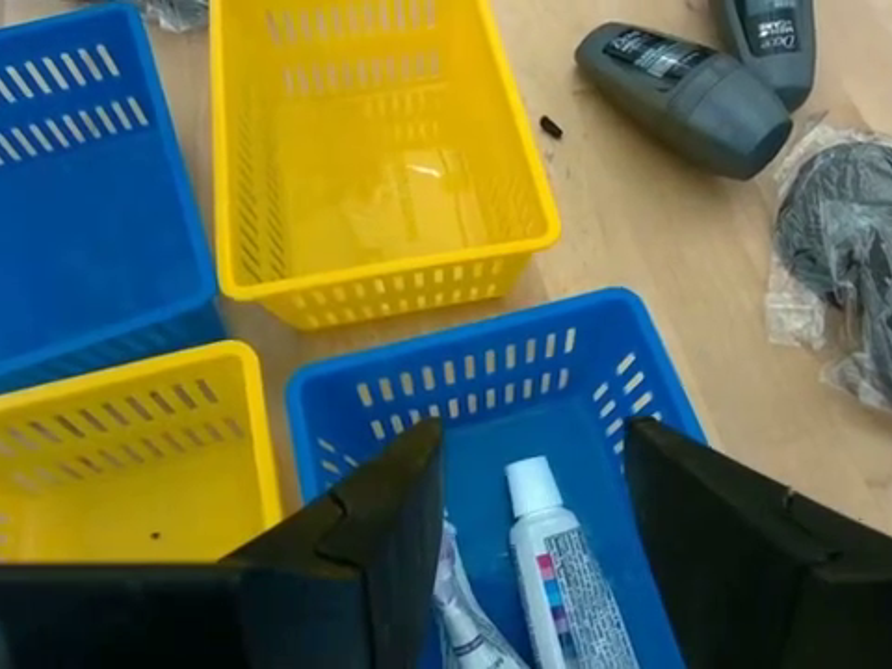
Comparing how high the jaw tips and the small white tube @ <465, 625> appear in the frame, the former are higher.
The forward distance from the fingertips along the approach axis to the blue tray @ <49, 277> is 15 cm.
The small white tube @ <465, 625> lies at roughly 18 cm from the camera.
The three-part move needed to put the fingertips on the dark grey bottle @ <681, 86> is 8 cm right, 7 cm up and 19 cm forward.
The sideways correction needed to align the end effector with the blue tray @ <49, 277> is 19 cm left.
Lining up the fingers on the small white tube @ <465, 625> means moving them 1 cm left and 9 cm down.
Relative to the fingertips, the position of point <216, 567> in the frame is lower.
